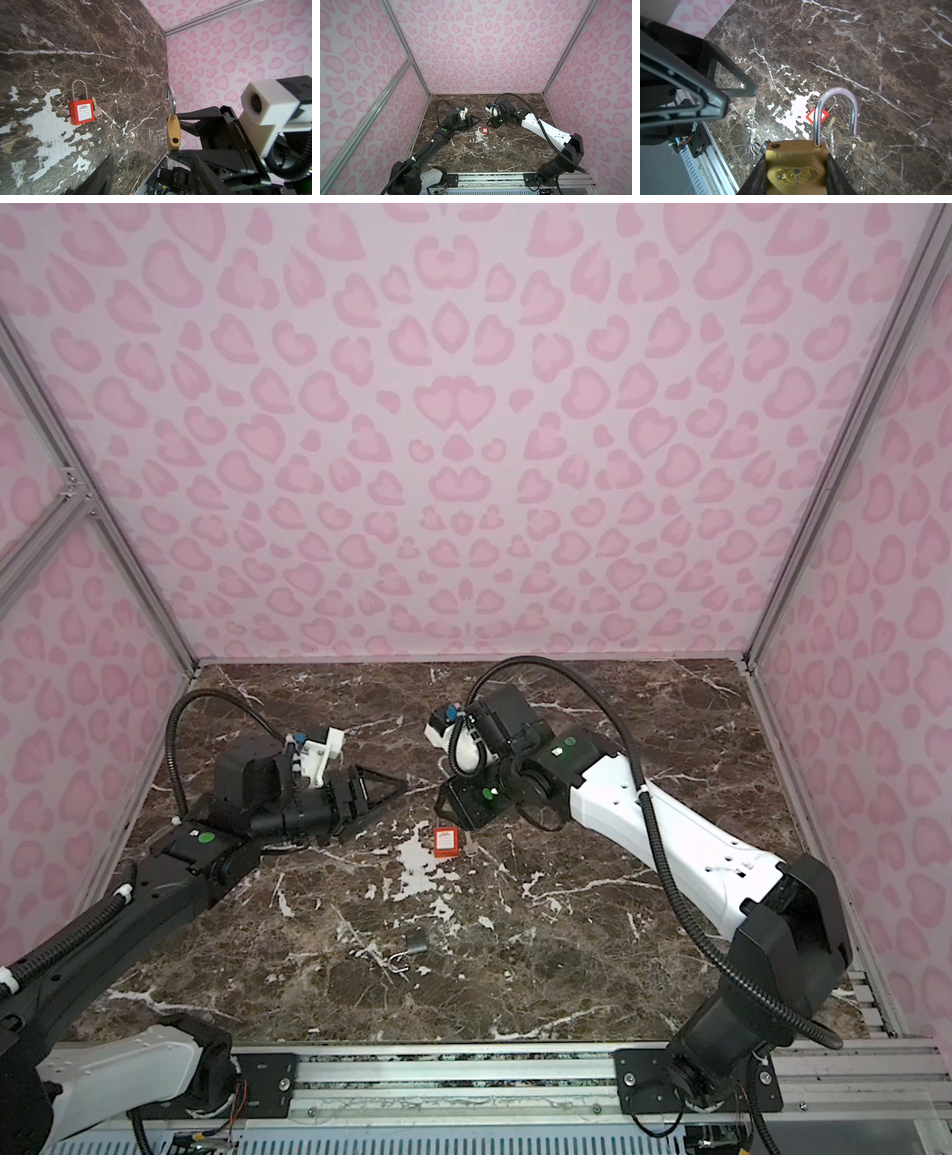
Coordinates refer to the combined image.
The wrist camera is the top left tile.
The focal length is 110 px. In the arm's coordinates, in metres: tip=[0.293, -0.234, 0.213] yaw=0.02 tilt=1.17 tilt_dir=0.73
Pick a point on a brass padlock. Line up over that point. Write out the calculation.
Brass padlock: at (174, 131)
Spot straight below the gripper: (48, 139)
Error right in the image: about 0.060 m
Error up in the image: about 0.017 m
Image right, in the arm's axes = (cos(yaw), sin(yaw)) = (cos(0.02), sin(0.02)) = (1.000, 0.020)
Image up, in the arm's axes = (-sin(yaw), cos(yaw)) = (-0.020, 1.000)
Move = error right * image right + error up * image up = 0.060 * (1.000, 0.020) + 0.017 * (-0.020, 1.000) = (0.060, 0.018) m
Target = tip + move = (0.293, -0.234) + (0.060, 0.018) = (0.353, -0.216) m
Length of the move = sqrt(0.060^2 + 0.018^2) = 0.063 m
Lined up before moving (within 0.02 m)? 0.063 >= 0.02, so no
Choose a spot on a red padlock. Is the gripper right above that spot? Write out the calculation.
Red padlock: at (81, 111)
Spot straight below the gripper: (48, 139)
Error right in the image: about 0.039 m
Error up in the image: about 0.047 m
Image right, in the arm's axes = (cos(yaw), sin(yaw)) = (cos(0.02), sin(0.02)) = (1.000, 0.020)
Image up, in the arm's axes = (-sin(yaw), cos(yaw)) = (-0.020, 1.000)
Move = error right * image right + error up * image up = 0.039 * (1.000, 0.020) + 0.047 * (-0.020, 1.000) = (0.038, 0.048) m
Target = tip + move = (0.293, -0.234) + (0.038, 0.048) = (0.331, -0.186) m
Length of the move = sqrt(0.038^2 + 0.048^2) = 0.061 m
Lined up (within 0.02 m)? 0.061 >= 0.02, so no
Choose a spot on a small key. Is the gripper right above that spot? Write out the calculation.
Small key: at (96, 110)
Spot straight below the gripper: (48, 139)
Error right in the image: about 0.082 m
Error up in the image: about 0.053 m
Image right, in the arm's axes = (cos(yaw), sin(yaw)) = (cos(0.02), sin(0.02)) = (1.000, 0.020)
Image up, in the arm's axes = (-sin(yaw), cos(yaw)) = (-0.020, 1.000)
Move = error right * image right + error up * image up = 0.082 * (1.000, 0.020) + 0.053 * (-0.020, 1.000) = (0.081, 0.055) m
Target = tip + move = (0.293, -0.234) + (0.081, 0.055) = (0.374, -0.179) m
Length of the move = sqrt(0.081^2 + 0.055^2) = 0.098 m
Lined up (within 0.02 m)? 0.098 >= 0.02, so no
